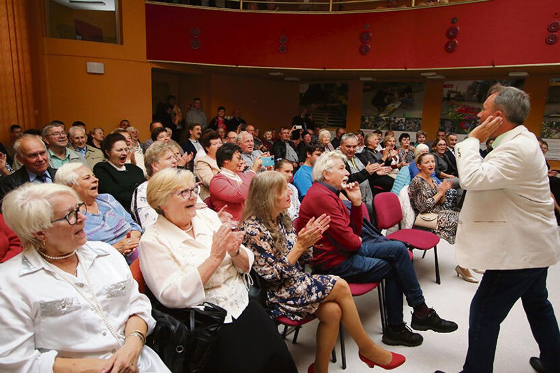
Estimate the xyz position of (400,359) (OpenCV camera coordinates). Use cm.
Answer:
(74, 106, 218)

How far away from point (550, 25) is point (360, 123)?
17.3ft

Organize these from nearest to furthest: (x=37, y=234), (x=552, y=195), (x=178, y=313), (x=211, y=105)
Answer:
(x=37, y=234) < (x=178, y=313) < (x=552, y=195) < (x=211, y=105)

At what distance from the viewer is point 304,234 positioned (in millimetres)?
2162

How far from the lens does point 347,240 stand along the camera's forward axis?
2471 millimetres

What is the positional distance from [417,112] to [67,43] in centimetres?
882

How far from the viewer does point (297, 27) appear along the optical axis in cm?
855

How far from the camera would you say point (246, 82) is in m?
11.2

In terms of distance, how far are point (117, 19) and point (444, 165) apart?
7360 mm

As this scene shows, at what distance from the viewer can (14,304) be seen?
122 centimetres

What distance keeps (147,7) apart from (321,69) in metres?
4.25

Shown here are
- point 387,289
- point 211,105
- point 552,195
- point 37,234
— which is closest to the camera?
point 37,234

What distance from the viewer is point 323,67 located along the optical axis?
28.3 feet

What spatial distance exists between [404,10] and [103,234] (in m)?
7.94

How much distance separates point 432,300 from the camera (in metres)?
3.18

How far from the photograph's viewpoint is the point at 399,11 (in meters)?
7.86

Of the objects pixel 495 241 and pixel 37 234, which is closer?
pixel 37 234

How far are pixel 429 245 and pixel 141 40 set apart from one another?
25.4 feet

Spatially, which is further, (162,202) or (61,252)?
(162,202)

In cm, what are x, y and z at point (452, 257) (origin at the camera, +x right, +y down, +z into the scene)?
(203, 84, 419)

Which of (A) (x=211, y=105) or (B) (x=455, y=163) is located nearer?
(B) (x=455, y=163)

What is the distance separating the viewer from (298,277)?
7.03ft

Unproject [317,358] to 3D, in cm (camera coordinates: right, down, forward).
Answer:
(22, 102, 211)
